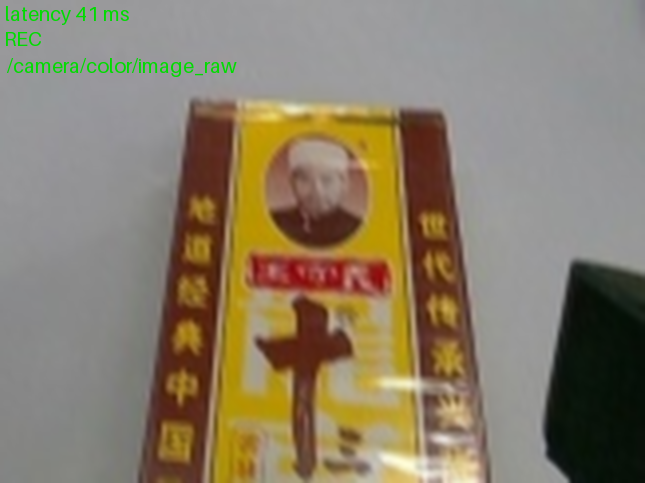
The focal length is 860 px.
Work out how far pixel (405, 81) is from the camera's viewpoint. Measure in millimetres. Its depth is about 252 mm.
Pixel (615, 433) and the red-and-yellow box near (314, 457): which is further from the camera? The red-and-yellow box near (314, 457) is farther.
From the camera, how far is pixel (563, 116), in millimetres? Approximately 248 mm.
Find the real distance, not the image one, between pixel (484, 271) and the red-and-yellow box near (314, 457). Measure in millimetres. That's roughly 78 mm.
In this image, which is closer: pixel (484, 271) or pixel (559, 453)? Going with pixel (559, 453).
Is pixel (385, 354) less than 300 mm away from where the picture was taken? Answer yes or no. Yes
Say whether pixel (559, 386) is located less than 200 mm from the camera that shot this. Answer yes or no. Yes
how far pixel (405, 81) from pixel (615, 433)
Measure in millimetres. About 169 mm.
